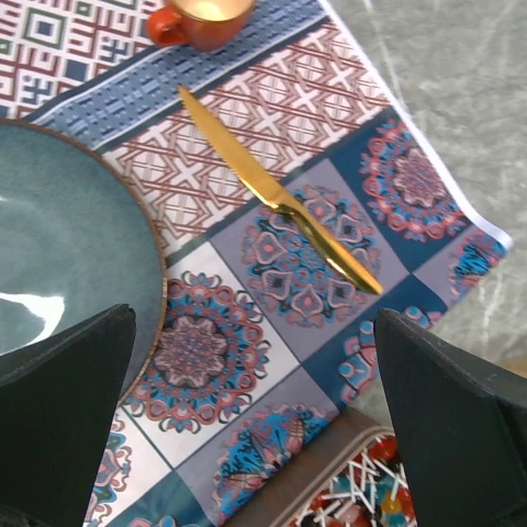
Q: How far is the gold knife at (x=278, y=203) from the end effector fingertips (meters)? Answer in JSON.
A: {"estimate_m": 0.19}
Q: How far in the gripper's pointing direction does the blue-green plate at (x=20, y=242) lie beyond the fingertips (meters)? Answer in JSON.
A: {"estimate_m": 0.11}
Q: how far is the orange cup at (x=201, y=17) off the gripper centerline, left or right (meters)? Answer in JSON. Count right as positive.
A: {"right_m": -0.04}
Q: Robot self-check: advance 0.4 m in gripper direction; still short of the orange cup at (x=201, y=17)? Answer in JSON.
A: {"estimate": false}
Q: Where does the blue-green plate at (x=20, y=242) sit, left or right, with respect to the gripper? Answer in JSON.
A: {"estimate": "left"}
